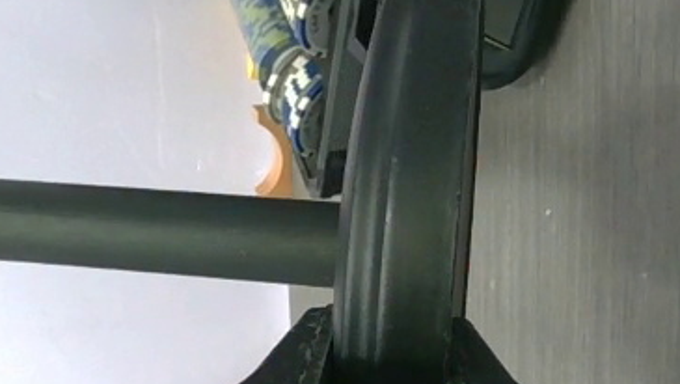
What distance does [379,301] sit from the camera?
10.9cm

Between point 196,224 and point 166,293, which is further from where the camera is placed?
point 166,293

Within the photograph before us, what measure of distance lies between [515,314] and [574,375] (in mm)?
42

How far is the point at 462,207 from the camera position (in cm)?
12.0

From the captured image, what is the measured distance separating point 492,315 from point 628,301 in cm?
9.2

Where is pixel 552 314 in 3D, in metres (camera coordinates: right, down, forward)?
(0.074, 0.043, 0.274)

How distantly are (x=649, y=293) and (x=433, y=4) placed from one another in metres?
0.136

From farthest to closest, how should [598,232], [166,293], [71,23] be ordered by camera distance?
1. [166,293]
2. [71,23]
3. [598,232]

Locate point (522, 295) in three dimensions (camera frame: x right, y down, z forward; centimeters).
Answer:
(6.8, 3.8, 29.3)

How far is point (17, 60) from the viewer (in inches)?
24.08

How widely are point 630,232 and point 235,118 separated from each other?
46.9 cm

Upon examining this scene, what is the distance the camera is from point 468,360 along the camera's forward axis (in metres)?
0.113

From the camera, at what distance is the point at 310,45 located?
0.321m

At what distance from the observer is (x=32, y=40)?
2.008 ft

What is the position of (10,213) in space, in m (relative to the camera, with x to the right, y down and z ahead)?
(-0.066, 0.005, 0.167)

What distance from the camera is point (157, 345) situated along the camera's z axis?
671 mm

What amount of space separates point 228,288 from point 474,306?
1.242 ft

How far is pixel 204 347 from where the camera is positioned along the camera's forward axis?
2.237ft

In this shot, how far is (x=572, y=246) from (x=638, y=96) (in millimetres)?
59

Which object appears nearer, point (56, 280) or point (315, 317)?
point (315, 317)

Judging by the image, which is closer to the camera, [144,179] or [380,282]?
[380,282]

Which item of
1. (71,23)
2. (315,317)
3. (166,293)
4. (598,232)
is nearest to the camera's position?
(315,317)

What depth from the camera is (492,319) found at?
0.319m
